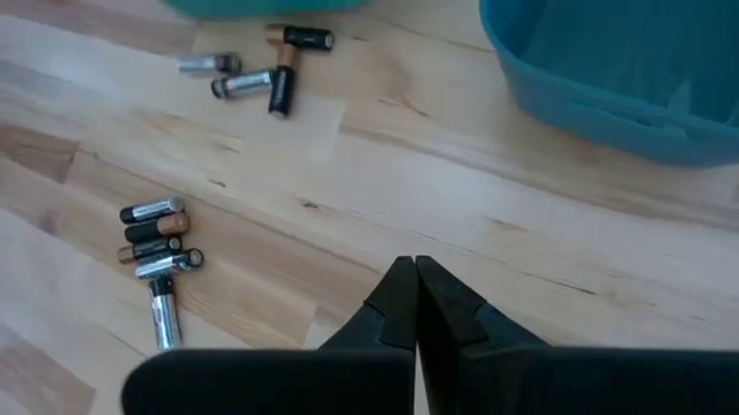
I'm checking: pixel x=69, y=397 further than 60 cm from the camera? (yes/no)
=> no
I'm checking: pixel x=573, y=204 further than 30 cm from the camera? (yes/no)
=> no
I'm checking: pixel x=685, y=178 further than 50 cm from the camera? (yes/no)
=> no
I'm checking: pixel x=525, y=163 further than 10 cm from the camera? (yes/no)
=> yes
